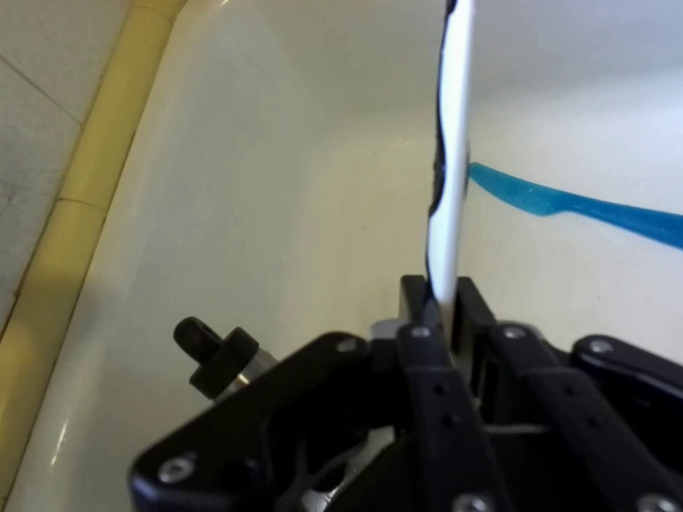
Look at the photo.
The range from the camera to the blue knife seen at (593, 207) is 14.4 inches.
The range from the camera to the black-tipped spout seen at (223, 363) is 9.7 inches.
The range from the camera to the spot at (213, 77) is 14.3 inches.
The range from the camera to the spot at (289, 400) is 4.0 inches.
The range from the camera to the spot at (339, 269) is 16.4 inches.
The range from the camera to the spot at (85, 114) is 12.4 inches.
